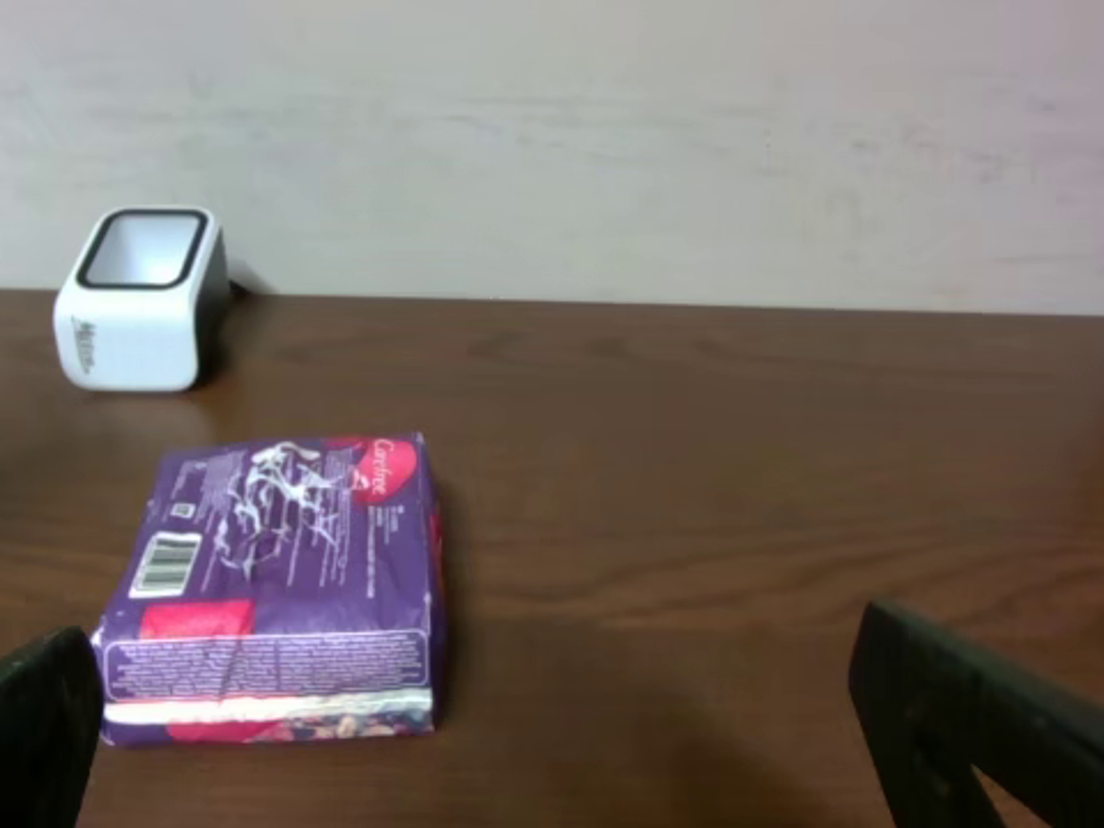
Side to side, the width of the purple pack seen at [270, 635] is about 11.1 cm.
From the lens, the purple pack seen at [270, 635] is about 24.3 cm away.
